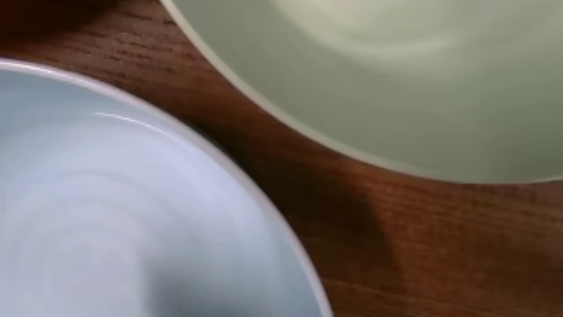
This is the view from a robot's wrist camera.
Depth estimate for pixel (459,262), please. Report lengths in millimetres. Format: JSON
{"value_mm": 143}
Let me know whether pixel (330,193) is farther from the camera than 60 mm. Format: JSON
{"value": true}
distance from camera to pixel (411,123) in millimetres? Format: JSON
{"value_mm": 104}
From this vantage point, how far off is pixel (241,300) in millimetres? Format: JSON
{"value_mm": 145}
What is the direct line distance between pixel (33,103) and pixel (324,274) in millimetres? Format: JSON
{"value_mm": 82}
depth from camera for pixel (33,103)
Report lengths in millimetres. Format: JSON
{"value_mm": 130}
